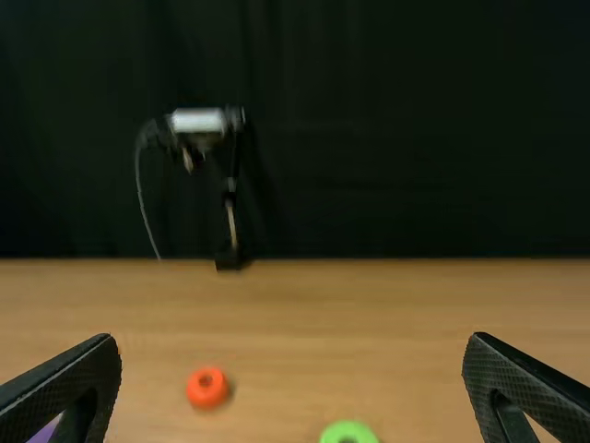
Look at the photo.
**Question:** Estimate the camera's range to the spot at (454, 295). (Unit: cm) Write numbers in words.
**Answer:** fifty-two centimetres

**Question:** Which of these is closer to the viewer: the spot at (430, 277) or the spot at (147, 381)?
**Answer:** the spot at (147, 381)

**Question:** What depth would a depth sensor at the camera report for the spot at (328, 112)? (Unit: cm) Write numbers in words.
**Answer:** seventy centimetres

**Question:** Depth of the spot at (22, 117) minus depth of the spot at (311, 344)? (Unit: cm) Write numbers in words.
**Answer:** thirty-four centimetres

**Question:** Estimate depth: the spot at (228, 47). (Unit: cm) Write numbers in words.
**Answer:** sixty-nine centimetres

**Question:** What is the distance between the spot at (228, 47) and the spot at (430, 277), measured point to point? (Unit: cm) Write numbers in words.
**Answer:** fifty-six centimetres

